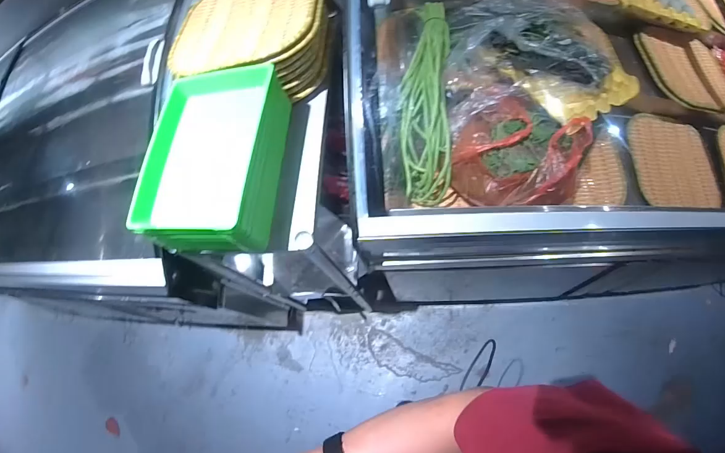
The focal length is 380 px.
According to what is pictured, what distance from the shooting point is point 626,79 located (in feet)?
2.196

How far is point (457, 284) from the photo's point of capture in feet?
4.547

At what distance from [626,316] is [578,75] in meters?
1.056

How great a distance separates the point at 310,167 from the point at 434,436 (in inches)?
19.05

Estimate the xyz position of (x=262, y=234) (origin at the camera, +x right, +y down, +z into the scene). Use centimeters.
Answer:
(-15.8, 1.2, 58.6)

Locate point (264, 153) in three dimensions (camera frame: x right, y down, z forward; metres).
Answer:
(-0.151, -0.113, 0.566)

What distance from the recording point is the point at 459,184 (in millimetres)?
719

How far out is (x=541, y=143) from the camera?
64.4 centimetres

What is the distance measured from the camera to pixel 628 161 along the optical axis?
766 millimetres

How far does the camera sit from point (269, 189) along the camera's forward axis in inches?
23.47

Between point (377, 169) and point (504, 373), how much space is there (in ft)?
3.431

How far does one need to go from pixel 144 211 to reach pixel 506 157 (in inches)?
24.77

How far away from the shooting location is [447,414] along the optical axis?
0.334m

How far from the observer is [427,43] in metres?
0.754

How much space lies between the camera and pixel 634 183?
2.464 ft

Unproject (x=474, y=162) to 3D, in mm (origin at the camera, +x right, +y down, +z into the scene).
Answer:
(204, -120, 672)
